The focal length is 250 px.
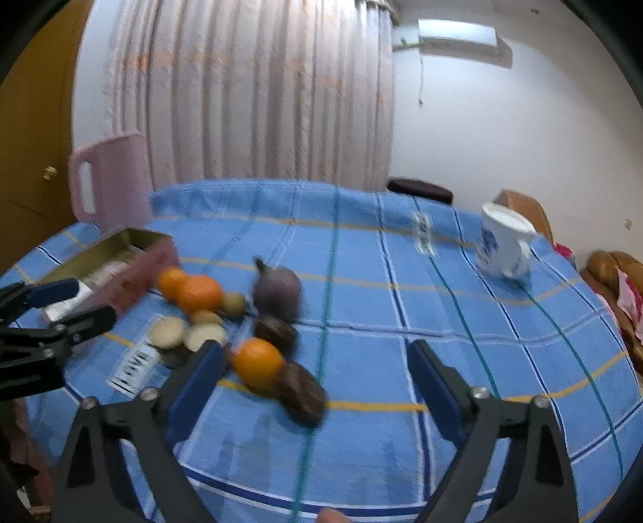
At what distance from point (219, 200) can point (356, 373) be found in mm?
433

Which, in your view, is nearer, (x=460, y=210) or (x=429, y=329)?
(x=429, y=329)

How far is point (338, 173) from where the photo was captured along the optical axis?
191.0 cm

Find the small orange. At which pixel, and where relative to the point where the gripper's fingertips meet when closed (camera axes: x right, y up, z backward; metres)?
(257, 362), offset (-0.040, -0.023, -0.028)

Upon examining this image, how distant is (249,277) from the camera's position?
284 millimetres

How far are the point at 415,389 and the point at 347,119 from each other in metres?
2.083

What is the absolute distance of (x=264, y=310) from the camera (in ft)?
0.717

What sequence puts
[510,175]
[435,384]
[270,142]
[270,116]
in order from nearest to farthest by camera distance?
1. [435,384]
2. [270,116]
3. [270,142]
4. [510,175]

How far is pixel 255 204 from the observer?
1.484ft

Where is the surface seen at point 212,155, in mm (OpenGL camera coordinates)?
(-529, 624, -1095)

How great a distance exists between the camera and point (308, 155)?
1.532m

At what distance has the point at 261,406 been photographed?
150 millimetres

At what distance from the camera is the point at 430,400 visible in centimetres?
7.9

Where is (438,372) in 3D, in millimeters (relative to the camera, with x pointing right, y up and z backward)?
(47, -36, -79)

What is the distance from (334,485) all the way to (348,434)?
0.038 m

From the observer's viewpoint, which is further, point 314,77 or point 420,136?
point 420,136

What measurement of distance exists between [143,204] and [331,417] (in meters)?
0.539

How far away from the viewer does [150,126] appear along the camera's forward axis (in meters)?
0.760
